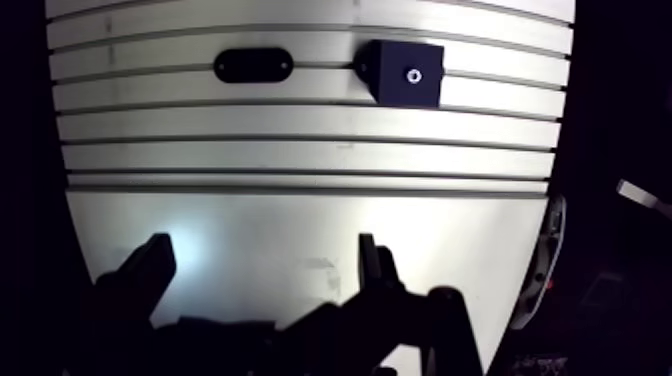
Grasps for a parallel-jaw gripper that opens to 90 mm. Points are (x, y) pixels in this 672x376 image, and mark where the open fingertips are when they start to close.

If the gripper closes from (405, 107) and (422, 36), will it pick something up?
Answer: Yes

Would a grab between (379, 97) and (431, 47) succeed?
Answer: No

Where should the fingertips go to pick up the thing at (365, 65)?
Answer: [[396, 107], [400, 35]]

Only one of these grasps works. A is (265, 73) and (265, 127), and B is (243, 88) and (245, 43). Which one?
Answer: B

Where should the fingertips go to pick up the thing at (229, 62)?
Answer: [[252, 88], [253, 42]]

